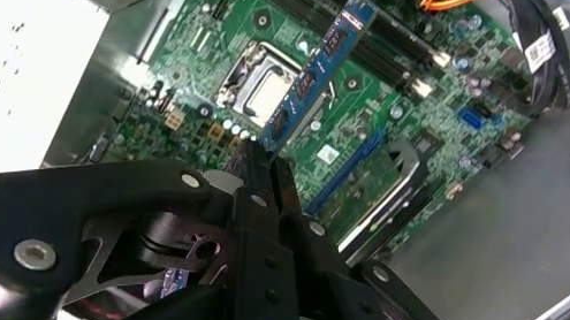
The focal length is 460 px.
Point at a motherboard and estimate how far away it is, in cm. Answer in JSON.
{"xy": [410, 116], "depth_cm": 32.3}
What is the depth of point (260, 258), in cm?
9.6
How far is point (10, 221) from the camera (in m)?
0.077
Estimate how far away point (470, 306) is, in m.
0.283
